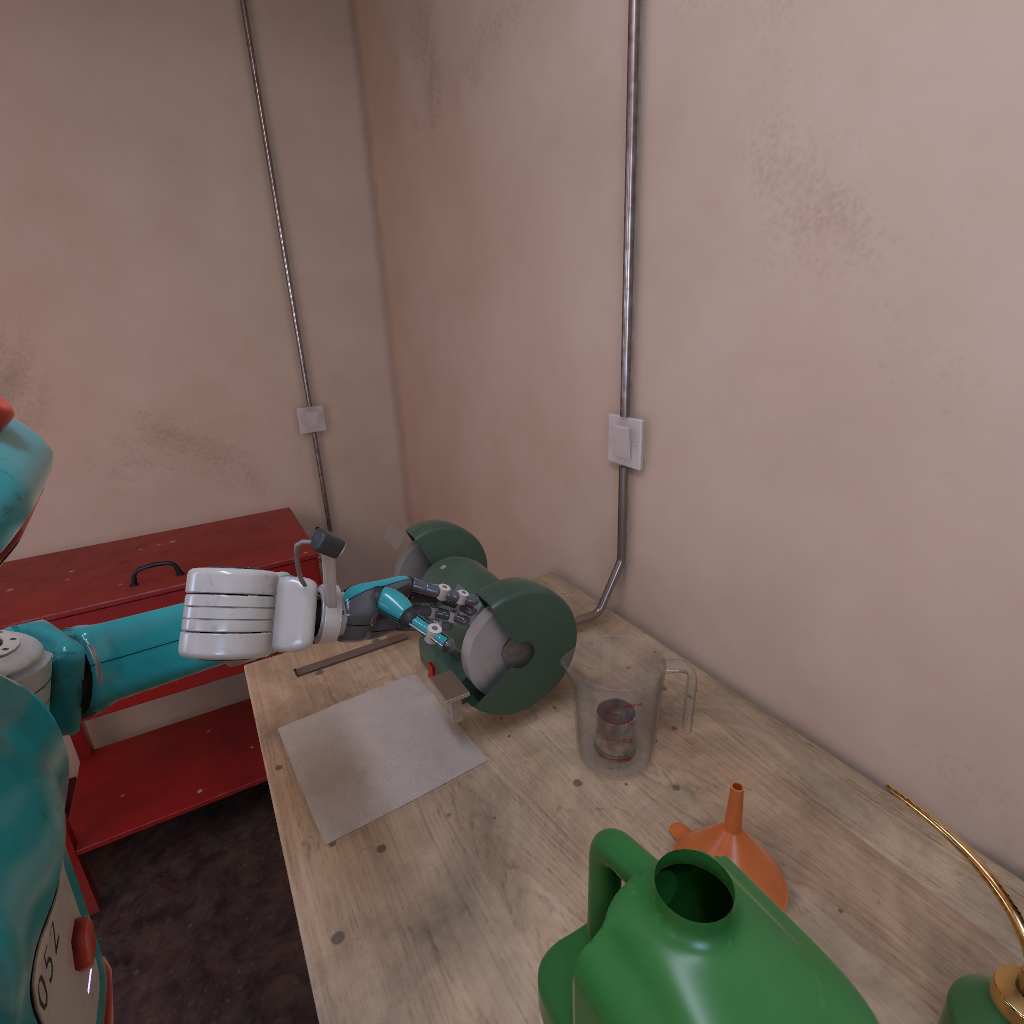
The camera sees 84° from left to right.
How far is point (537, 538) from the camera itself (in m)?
1.331

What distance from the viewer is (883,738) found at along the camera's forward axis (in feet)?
2.242

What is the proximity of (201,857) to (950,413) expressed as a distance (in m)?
2.054

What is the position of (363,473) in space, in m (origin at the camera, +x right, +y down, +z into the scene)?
(-0.532, -0.138, 2.039)

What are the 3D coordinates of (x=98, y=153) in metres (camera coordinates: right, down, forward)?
(-1.061, -0.920, 1.459)

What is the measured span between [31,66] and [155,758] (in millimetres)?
1861

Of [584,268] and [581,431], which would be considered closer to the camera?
[584,268]

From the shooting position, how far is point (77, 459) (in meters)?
1.614

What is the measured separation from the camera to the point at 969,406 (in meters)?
0.539

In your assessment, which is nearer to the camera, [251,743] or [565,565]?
[565,565]

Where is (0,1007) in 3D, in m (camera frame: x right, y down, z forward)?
(-0.222, 0.215, 0.246)

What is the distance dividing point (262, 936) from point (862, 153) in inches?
76.62

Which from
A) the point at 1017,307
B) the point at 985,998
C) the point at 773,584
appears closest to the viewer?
the point at 985,998

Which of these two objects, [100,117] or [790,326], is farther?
[100,117]

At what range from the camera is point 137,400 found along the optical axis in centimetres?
164.6

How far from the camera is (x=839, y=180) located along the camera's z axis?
1.962ft

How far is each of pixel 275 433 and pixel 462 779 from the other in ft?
4.780

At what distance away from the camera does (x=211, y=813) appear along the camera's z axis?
1.806 m

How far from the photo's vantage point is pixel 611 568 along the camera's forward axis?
43.23 inches

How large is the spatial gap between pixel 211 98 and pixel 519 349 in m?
1.175

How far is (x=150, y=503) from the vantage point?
1734 millimetres

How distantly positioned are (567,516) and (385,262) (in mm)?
1161

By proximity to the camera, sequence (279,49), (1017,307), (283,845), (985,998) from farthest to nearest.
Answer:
(279,49) → (283,845) → (1017,307) → (985,998)
